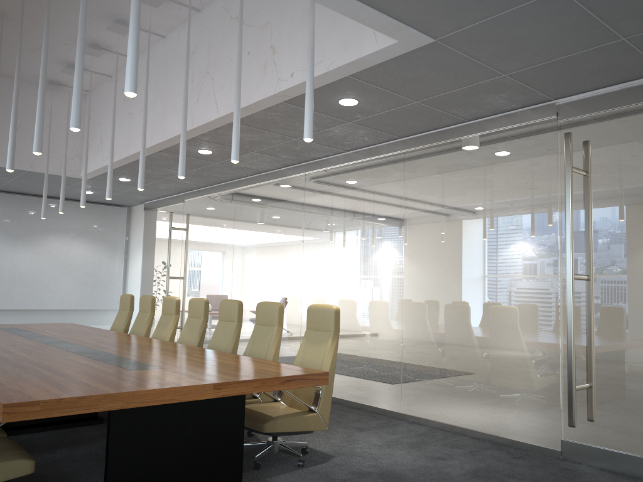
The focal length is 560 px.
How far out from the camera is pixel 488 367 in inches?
234

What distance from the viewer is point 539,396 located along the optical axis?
5.50m

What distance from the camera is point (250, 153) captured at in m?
8.09

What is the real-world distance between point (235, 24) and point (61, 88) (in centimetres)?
478

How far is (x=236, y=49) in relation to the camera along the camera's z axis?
6223mm

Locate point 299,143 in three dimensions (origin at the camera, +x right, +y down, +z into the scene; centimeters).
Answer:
(-29, -131, 747)

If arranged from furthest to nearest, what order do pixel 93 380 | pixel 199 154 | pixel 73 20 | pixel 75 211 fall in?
1. pixel 75 211
2. pixel 199 154
3. pixel 73 20
4. pixel 93 380

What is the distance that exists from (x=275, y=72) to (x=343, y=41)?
100 cm

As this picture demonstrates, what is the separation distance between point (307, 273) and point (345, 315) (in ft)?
3.38

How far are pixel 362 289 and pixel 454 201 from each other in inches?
71.4

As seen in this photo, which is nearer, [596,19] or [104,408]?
[104,408]

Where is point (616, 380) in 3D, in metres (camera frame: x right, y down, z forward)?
(2.65, 1.26, 5.01)

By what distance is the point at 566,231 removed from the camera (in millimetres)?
5232

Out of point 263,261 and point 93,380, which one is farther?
point 263,261

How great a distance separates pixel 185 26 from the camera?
726cm

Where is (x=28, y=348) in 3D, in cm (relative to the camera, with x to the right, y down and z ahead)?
(-290, 106, 552)

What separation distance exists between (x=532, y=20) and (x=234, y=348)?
4481 mm

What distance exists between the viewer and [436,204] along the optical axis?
6646mm

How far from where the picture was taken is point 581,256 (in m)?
5.33

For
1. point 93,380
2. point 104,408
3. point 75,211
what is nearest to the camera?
point 104,408

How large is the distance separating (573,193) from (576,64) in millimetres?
1290

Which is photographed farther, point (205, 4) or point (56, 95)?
point (56, 95)

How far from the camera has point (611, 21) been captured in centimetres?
396
